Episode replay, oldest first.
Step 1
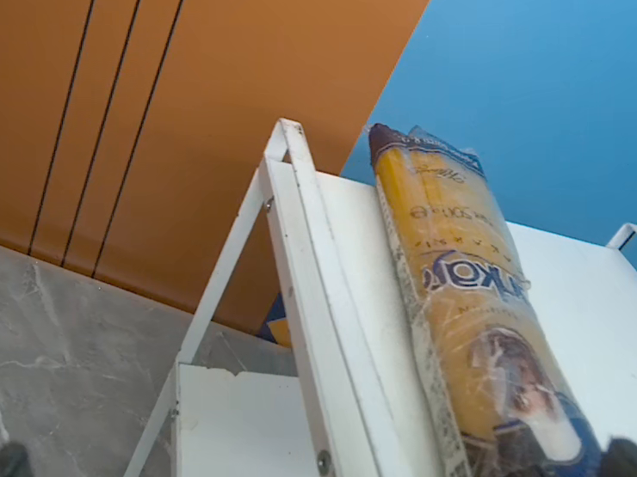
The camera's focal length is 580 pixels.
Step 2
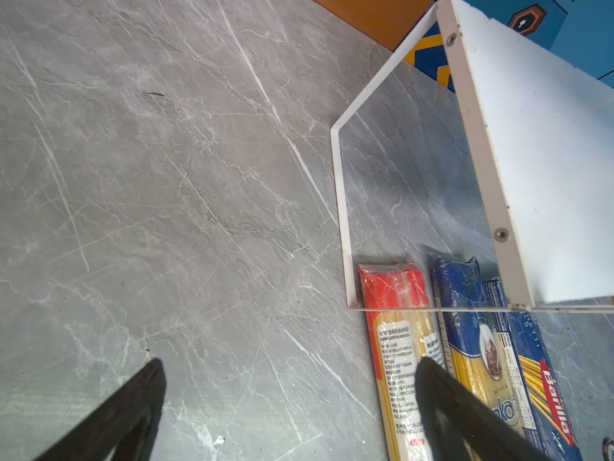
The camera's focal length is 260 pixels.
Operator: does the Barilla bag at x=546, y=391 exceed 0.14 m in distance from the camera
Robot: yes
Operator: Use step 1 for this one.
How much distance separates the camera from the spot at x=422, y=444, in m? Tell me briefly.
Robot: Roughly 0.228 m.
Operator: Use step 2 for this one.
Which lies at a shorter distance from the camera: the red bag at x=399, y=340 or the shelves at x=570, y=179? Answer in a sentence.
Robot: That's the shelves.
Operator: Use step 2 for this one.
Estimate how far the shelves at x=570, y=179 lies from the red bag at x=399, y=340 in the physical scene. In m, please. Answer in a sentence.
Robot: My estimate is 0.179 m.
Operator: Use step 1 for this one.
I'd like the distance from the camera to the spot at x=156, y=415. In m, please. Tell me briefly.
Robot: Approximately 0.459 m.
